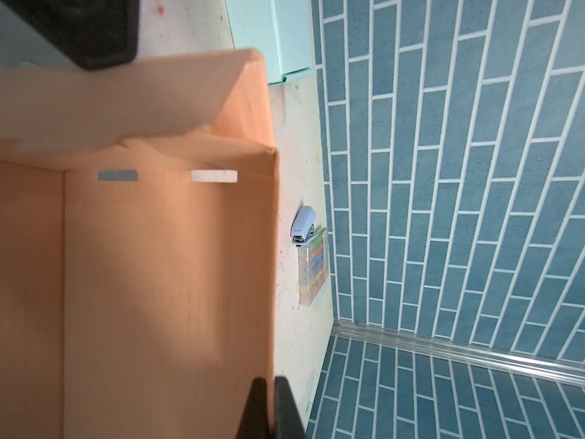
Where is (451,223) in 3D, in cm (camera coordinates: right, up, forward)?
(32.8, -0.9, 60.2)

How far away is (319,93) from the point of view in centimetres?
56.2

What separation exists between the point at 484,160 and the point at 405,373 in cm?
51.2

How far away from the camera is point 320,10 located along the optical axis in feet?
1.65

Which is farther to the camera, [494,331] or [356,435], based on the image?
[494,331]

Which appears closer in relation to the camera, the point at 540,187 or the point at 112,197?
the point at 112,197

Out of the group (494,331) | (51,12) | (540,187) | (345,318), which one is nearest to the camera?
(51,12)

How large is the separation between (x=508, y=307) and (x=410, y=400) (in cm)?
30.1

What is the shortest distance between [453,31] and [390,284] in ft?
1.66

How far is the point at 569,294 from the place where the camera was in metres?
0.60

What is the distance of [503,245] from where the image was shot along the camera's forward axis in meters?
0.59

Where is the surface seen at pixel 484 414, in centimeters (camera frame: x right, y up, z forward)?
(42.2, -40.6, 61.8)

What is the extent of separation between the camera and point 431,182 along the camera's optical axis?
575 millimetres

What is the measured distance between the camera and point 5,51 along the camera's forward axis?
0.319 ft

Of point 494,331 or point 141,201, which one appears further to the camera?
point 494,331

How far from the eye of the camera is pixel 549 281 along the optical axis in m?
0.60

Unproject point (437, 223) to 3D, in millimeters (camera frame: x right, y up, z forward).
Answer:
(304, -9, 610)

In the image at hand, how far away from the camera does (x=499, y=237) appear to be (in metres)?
0.59

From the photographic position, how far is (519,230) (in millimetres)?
568

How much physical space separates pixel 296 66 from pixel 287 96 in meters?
0.10

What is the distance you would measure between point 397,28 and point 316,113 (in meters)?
0.17

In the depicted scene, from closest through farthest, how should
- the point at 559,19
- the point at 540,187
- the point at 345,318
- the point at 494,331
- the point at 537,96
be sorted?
1. the point at 559,19
2. the point at 537,96
3. the point at 540,187
4. the point at 494,331
5. the point at 345,318
